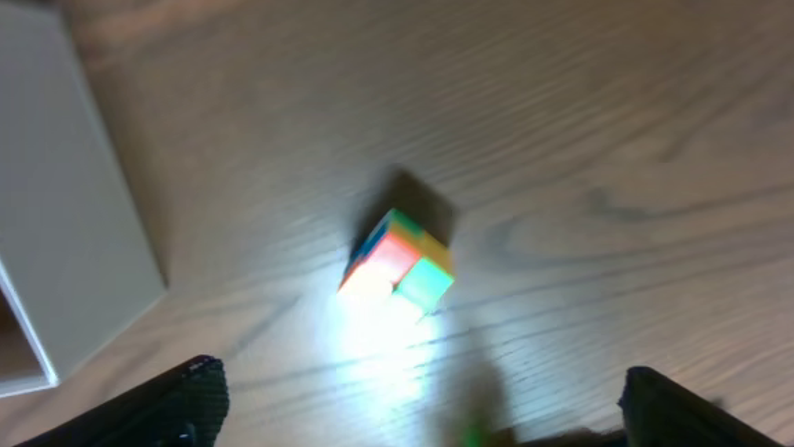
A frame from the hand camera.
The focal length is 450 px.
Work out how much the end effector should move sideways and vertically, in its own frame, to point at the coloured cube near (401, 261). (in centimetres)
Left by 1.2 cm / down by 5.0 cm.
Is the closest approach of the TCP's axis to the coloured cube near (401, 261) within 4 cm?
No.
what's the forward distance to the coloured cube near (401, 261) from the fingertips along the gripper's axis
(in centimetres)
15.4 cm.
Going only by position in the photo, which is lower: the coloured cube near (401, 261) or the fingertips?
The fingertips.
